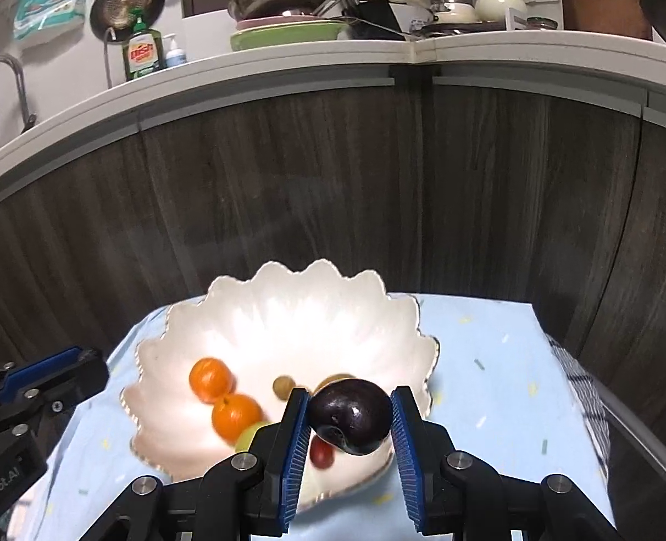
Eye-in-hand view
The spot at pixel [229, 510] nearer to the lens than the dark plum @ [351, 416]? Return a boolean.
true

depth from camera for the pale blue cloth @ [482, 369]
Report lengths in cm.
It's 30.8 cm away.

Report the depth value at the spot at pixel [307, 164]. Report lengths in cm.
Roughly 51.3 cm from the viewpoint.

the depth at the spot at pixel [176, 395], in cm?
About 29.6 cm.

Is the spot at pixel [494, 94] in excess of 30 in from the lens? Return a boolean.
false

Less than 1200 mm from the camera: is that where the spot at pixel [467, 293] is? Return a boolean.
true

